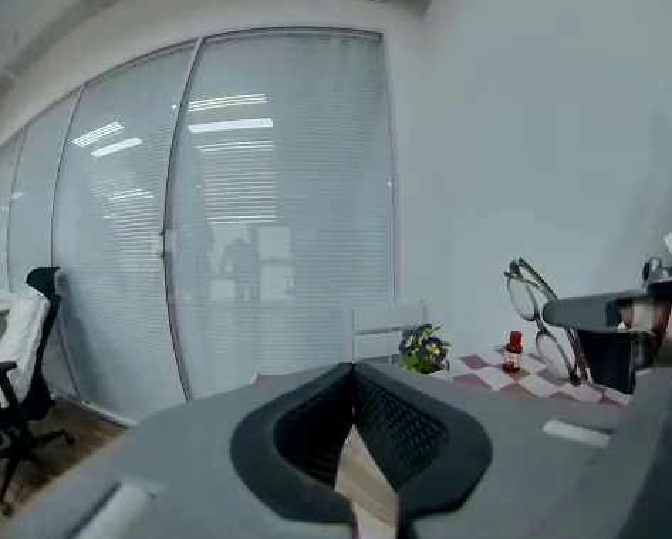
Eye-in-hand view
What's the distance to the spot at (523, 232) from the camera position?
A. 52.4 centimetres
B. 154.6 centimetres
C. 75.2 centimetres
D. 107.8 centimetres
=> A.
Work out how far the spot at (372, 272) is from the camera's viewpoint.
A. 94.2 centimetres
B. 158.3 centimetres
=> A.
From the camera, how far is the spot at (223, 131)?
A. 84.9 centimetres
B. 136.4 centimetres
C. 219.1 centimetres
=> A.
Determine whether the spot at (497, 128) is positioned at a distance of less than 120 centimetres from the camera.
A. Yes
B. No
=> A.
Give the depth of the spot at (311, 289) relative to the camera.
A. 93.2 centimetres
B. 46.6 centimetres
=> A.
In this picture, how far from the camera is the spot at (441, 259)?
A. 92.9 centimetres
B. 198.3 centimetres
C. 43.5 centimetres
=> A.
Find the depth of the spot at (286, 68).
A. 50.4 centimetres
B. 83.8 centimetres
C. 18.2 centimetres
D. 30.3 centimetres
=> B.
